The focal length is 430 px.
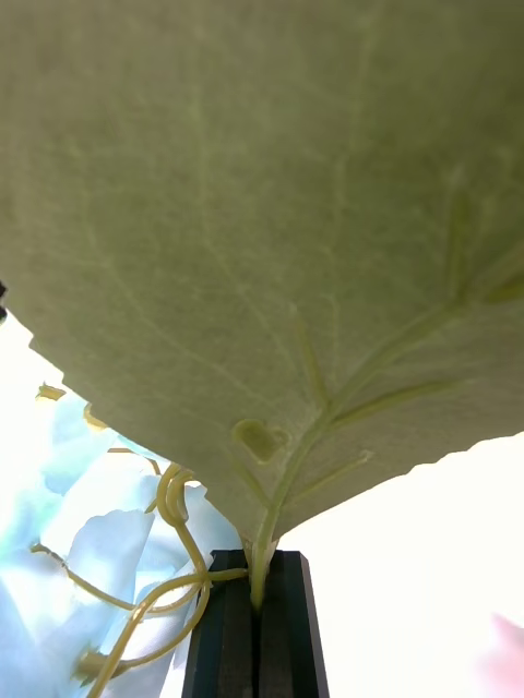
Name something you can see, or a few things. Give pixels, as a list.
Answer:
- blue hydrangea [76,567]

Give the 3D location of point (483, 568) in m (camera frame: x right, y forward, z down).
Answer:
(0.142, 0.270, 0.140)

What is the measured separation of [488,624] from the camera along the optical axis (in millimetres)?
254

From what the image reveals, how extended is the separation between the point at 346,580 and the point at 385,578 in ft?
0.086

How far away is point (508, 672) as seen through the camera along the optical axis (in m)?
0.239

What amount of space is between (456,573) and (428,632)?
0.040 meters

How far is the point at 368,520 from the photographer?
1.011 feet

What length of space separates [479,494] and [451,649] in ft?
0.319

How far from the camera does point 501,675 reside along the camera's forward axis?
0.239 meters

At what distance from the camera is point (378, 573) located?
0.287 meters

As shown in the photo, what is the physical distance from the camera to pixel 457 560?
0.277 m

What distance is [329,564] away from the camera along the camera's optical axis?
29.9 centimetres

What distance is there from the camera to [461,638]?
0.254 meters

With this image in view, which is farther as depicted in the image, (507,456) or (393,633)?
(507,456)

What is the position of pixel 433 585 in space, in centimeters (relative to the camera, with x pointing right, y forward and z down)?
(11.2, 27.3, 15.2)

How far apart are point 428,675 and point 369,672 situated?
34 mm
